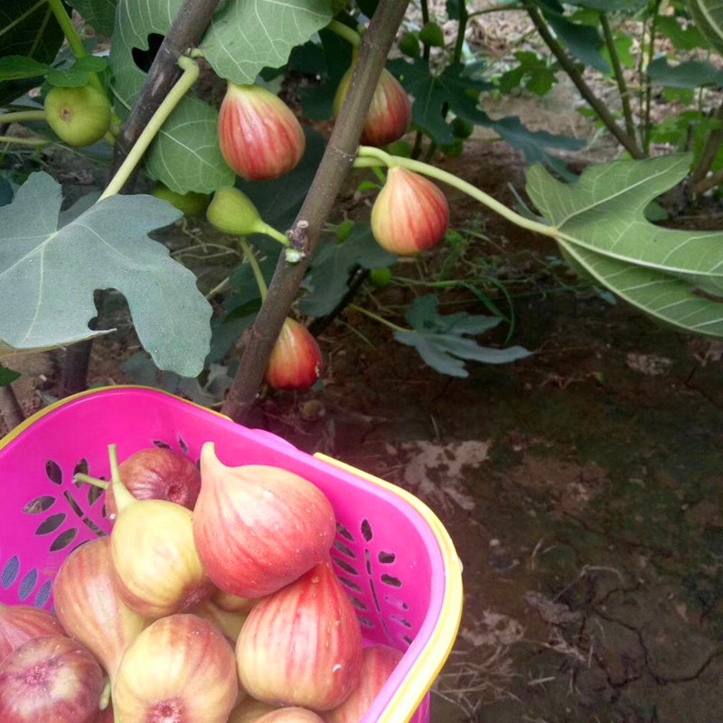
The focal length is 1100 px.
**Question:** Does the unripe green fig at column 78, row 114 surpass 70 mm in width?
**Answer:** no

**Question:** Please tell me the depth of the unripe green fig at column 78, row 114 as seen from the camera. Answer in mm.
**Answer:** 519 mm

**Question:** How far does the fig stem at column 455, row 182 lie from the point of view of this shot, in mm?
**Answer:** 535 mm

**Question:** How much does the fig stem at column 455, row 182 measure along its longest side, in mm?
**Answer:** 108 mm

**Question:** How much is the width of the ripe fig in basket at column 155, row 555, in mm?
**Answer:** 37 mm

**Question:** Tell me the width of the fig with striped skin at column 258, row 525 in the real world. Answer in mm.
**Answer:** 59 mm

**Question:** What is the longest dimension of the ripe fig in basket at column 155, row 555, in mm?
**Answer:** 80 mm

